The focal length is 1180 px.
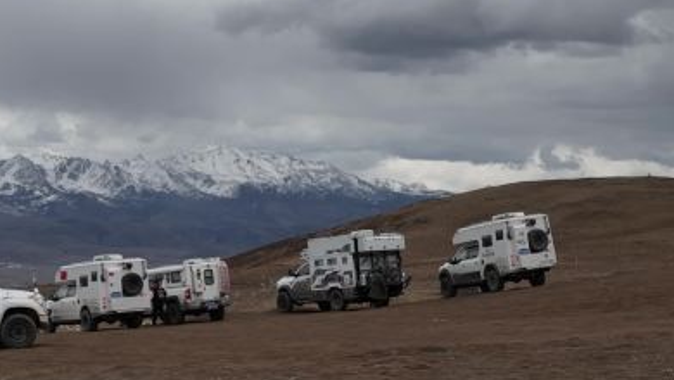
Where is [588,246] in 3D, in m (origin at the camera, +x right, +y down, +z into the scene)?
(14.15, 3.17, 66.25)

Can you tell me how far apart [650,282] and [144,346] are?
18.0 m

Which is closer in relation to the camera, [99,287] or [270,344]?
[270,344]

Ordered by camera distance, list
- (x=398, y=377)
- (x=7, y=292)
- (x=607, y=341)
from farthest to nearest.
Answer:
1. (x=7, y=292)
2. (x=607, y=341)
3. (x=398, y=377)

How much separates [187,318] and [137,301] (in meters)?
5.97

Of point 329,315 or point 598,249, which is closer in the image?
point 329,315

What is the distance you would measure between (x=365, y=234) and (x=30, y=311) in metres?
17.3

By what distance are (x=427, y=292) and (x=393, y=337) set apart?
73.4 feet

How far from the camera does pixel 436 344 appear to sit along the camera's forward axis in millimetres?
27188

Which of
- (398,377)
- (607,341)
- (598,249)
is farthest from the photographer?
(598,249)

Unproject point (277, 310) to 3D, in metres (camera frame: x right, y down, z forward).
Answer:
(-2.48, 5.01, 49.64)

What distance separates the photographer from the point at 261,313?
163ft

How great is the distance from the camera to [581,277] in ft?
173

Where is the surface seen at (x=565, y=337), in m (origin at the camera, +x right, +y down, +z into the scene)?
(5.19, 3.35, 26.75)

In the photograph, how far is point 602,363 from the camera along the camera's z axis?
70.3 ft

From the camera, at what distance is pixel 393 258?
1813 inches

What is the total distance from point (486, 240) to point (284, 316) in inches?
339

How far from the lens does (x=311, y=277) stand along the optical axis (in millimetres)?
46309

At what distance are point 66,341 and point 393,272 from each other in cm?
1430

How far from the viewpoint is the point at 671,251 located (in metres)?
59.9

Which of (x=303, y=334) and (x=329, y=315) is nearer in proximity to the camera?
(x=303, y=334)

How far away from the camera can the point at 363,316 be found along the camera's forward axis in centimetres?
4068

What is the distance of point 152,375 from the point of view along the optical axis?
2355cm
